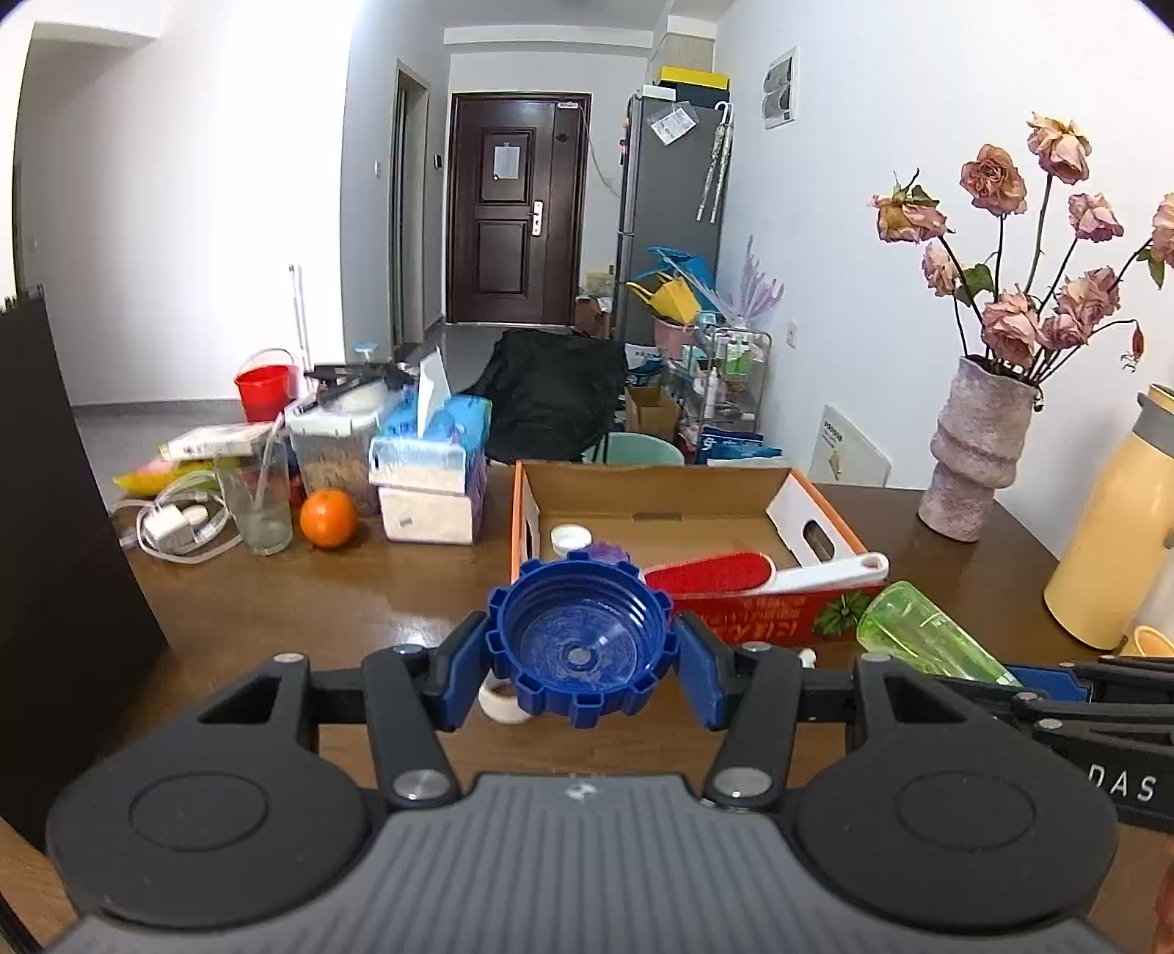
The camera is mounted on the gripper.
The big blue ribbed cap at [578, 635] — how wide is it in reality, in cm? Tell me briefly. About 4.8 cm, judging by the image.
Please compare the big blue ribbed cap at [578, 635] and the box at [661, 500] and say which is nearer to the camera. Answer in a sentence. It's the big blue ribbed cap.
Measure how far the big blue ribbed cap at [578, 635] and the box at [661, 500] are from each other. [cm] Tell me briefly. 48.9 cm or so.
